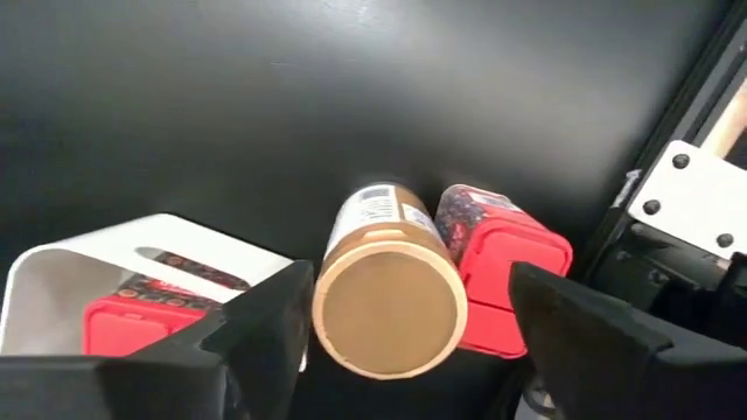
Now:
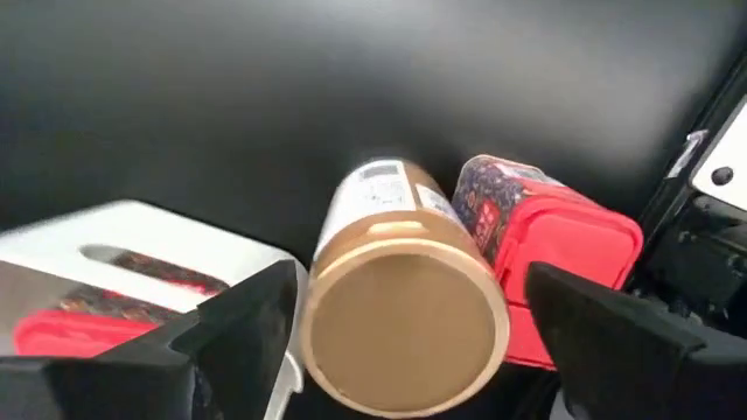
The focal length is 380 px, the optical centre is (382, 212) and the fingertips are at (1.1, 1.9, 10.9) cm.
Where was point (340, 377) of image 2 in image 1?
[344, 347]
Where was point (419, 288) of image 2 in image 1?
[402, 278]
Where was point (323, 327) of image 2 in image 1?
[332, 306]
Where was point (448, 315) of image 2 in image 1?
[423, 299]
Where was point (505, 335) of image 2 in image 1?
[463, 317]
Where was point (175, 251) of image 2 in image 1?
[205, 254]
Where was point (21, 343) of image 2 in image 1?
[88, 322]
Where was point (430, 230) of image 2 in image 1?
[410, 236]
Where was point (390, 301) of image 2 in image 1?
[380, 287]
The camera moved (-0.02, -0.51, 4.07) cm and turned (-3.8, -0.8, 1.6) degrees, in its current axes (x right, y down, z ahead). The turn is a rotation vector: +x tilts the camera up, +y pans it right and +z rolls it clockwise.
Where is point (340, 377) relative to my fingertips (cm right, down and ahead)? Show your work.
Match in image 1: (344, 347)
Lens distortion: small
Without the rotation = (344, 347) rotated by (3.8, 0.8, -1.6) degrees = (353, 320)
Parallax in y = 320 - 377 = -57 px
Pixels from centre = 320 - 212 = 108 px
Depth = (focal length * move down - pixels from centre * move ahead) / parallax = (380 * (-0.51) - 108 * 4.07) / (-57) = (-193.8 - 439.56) / (-57) = -633.36 / (-57) = 11.1 cm
Right of the camera = (x - centre x) * depth / focal length = (340 - 382) * 11.1 / 380 = -1.2 cm
Down from the camera = (y - centre y) * depth / focal length = (377 - 212) * 11.1 / 380 = 4.8 cm
From the fingertips = (right, down, depth) - fingertips = (-1.2, 4.8, 11.1) - (1.1, 1.9, 10.9) = (-2.3, 2.9, 0.2) cm
Between the fingers? no
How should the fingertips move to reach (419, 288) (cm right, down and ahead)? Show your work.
Match in image 1: (402, 278)
Lens distortion: small
Without the rotation = (402, 278) rotated by (3.8, 0.8, -1.6) degrees = (409, 252)
Parallax in y = 252 - 288 = -36 px
Pixels from centre = 252 - 212 = 40 px
Depth = (focal length * move down - pixels from centre * move ahead) / parallax = (380 * (-0.51) - 40 * 4.07) / (-36) = (-193.8 - 162.8) / (-36) = -356.6 / (-36) = 9.9 cm
Right of the camera = (x - centre x) * depth / focal length = (419 - 382) * 9.9 / 380 = 1.0 cm
Down from the camera = (y - centre y) * depth / focal length = (288 - 212) * 9.9 / 380 = 2.0 cm
From the fingertips = (right, down, depth) - fingertips = (1.0, 2.0, 9.9) - (1.1, 1.9, 10.9) = (-0.1, 0.1, -1.0) cm
Between the fingers? yes
